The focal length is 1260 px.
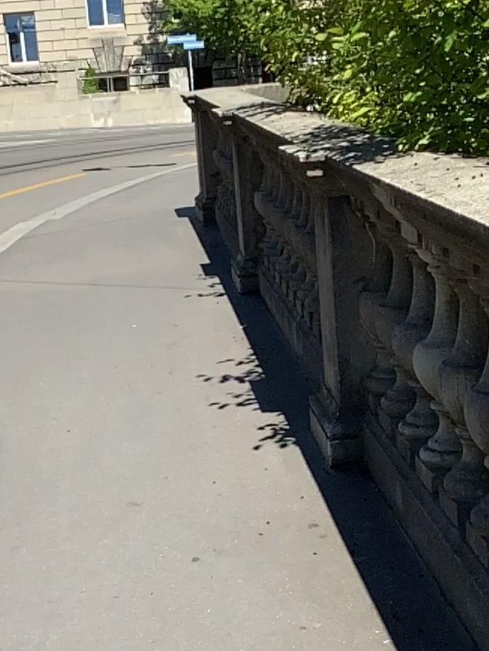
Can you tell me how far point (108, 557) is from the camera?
143 inches

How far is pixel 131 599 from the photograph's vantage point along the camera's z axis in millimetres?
3341

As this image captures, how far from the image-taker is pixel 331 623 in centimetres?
312

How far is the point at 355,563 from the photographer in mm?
3457

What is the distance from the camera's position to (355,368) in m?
4.14
